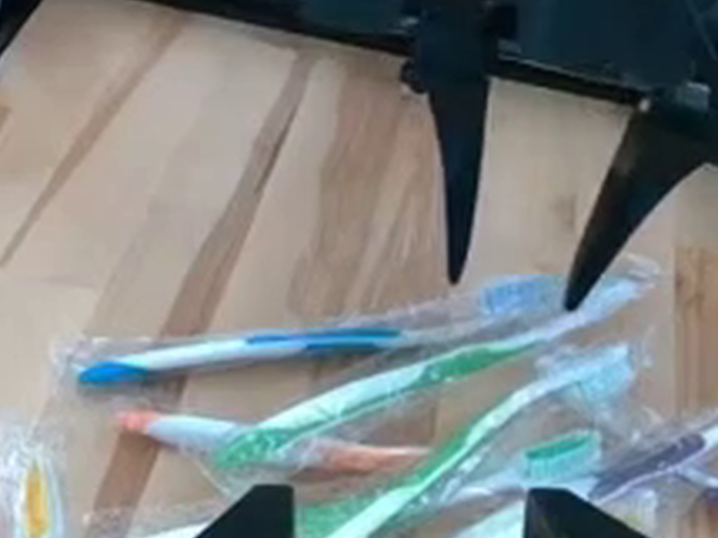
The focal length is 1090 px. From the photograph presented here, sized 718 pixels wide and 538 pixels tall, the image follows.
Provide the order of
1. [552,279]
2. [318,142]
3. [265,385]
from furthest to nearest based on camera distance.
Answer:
[318,142]
[552,279]
[265,385]

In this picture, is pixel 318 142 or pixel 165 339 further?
pixel 318 142

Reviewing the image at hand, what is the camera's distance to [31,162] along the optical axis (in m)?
0.462

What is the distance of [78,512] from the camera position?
340mm

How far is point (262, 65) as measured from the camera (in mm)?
538

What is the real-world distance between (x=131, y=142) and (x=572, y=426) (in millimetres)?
233

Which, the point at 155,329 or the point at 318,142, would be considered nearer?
the point at 155,329

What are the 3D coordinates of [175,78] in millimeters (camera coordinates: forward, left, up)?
(521, 88, 90)

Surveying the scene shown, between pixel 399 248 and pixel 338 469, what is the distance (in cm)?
12.1

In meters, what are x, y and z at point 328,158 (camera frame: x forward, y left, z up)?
(0.492, 0.014, 0.049)

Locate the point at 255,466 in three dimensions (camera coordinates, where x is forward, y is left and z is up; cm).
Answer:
(36.1, 3.5, -6.6)

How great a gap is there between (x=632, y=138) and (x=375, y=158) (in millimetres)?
160

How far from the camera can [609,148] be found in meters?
0.528

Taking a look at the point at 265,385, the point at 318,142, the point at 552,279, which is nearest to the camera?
the point at 265,385

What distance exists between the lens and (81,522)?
33.8cm

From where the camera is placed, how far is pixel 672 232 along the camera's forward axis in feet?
1.602

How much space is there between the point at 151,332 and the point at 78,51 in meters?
0.188

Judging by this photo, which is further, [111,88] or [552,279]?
[111,88]

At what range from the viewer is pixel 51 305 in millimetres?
404

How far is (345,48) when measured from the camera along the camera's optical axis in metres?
0.557

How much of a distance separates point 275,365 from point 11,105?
190 mm

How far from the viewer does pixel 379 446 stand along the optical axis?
37.6 centimetres

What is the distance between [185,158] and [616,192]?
0.199 meters
